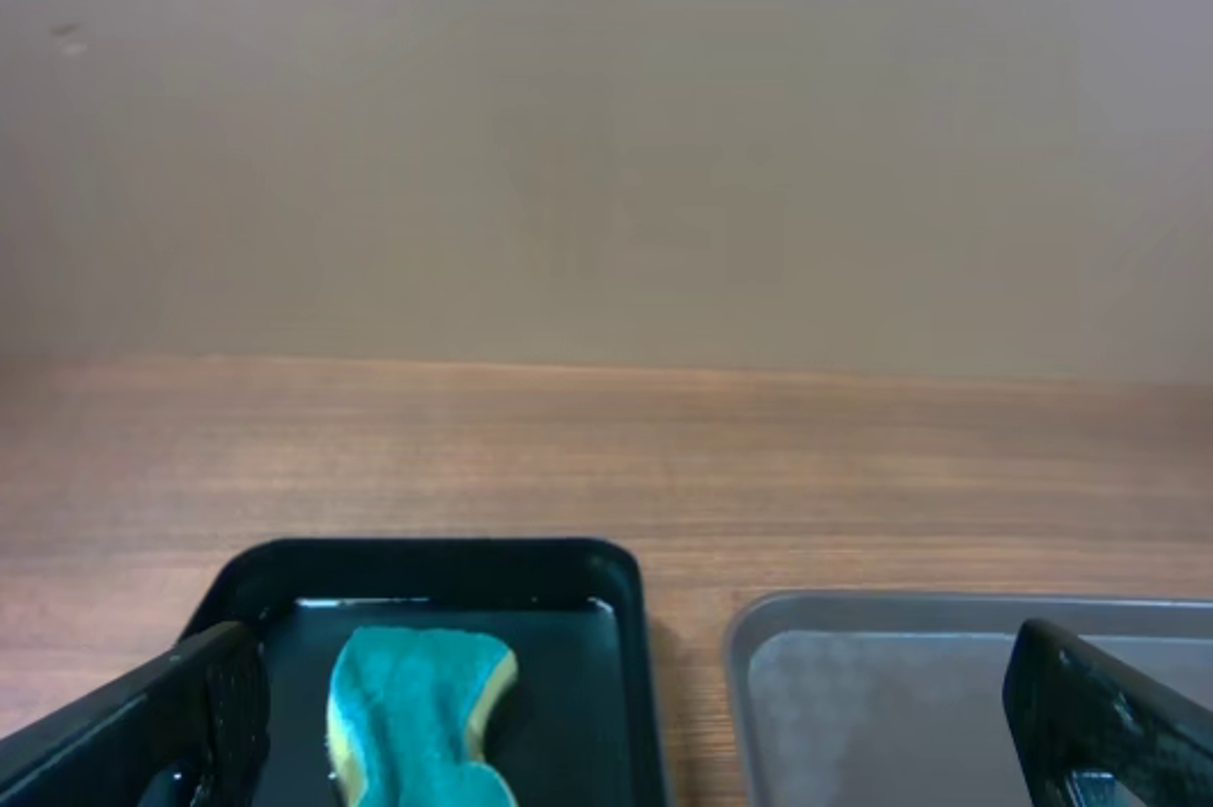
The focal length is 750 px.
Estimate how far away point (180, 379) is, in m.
0.573
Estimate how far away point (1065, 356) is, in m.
0.643
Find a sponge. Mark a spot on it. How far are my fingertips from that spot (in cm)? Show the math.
Where the fingertips would meet: pixel (631, 665), depth ≈ 9.5 cm
Sponge: pixel (420, 682), depth ≈ 28.6 cm
Ahead = object depth − fingertip depth = 28.6 − 9.5 = 19.1 cm
Right of the fingertips ≈ -8.3 cm
Down from the fingertips ≈ 7.4 cm
Total distance = √(ahead² + right² + down²) = √(19.1² + (-8.3)² + 7.4²) = 22.1 cm
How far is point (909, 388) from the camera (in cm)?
62.3
